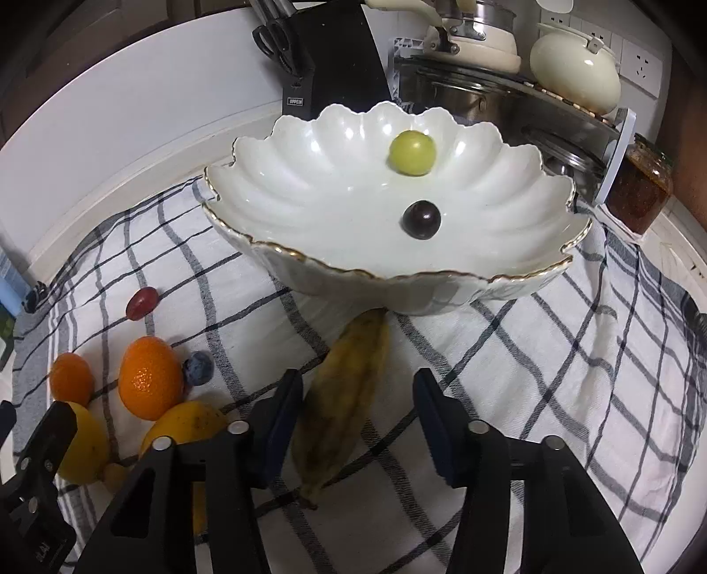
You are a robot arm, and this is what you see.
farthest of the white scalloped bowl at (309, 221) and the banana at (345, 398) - The white scalloped bowl.
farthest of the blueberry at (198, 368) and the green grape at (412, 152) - The green grape.
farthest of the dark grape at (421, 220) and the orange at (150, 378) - The dark grape.
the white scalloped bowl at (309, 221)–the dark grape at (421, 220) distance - 3.6 inches.
